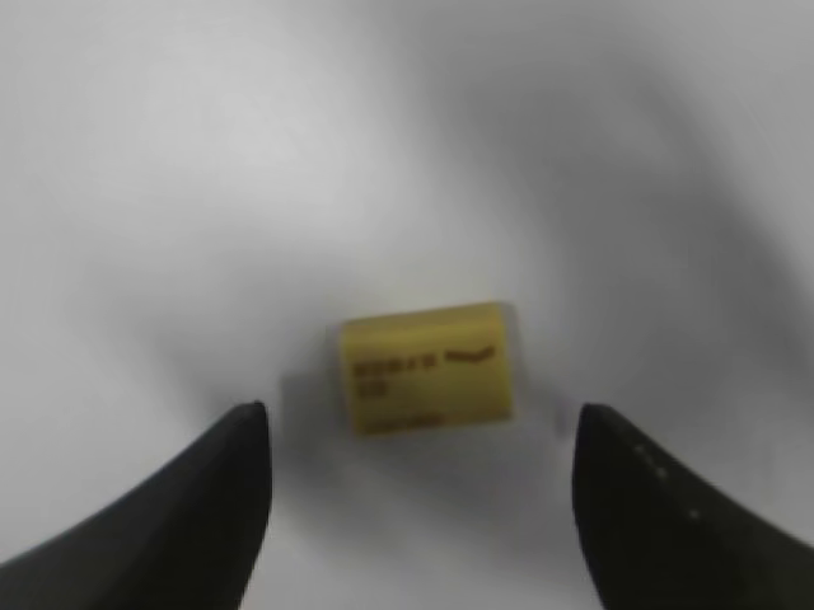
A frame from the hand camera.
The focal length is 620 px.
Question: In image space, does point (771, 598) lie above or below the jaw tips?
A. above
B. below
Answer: B.

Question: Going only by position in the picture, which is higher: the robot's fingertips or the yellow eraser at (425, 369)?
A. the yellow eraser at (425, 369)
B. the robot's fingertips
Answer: A.

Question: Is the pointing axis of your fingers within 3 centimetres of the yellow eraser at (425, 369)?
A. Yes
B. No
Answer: A.

